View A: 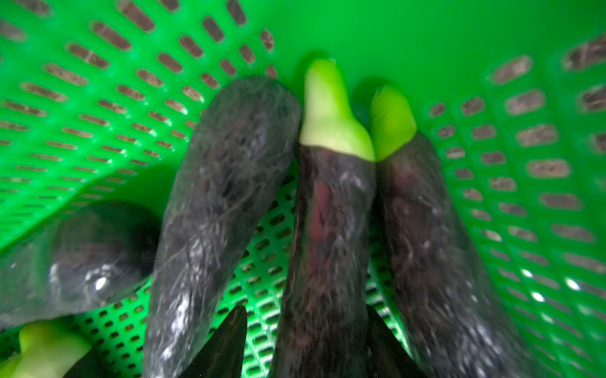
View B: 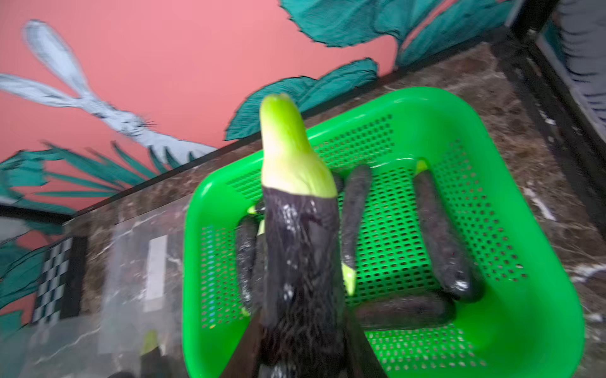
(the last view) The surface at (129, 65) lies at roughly twelve inches from the camera.
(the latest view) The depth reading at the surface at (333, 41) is thirteen inches.
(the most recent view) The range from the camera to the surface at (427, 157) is eleven inches.
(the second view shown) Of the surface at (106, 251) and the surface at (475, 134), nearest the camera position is the surface at (475, 134).
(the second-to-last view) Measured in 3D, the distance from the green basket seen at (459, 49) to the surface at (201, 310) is four inches.
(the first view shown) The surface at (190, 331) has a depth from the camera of three inches.
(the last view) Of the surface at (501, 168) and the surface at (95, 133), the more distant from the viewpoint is the surface at (95, 133).
